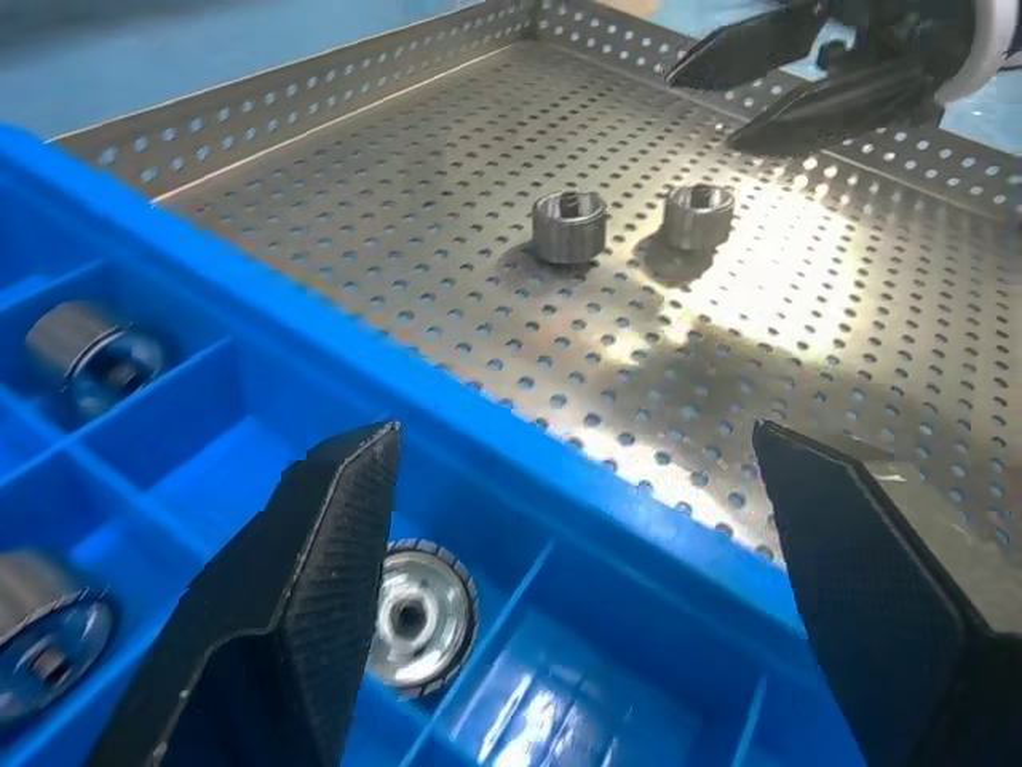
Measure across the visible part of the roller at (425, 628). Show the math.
Physical size ≈ 3.4 cm
Edges: (415, 696), (438, 546)
Size in pixels = √((438 − 415)² + (696 − 546)²) = 152 px
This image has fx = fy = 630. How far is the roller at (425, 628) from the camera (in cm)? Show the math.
Distance = focal length × physical size / size in pixels = 630 × 3.4 / 152 = 14.1 cm
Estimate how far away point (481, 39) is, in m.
0.473
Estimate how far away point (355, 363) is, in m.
0.161
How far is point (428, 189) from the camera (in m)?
0.350
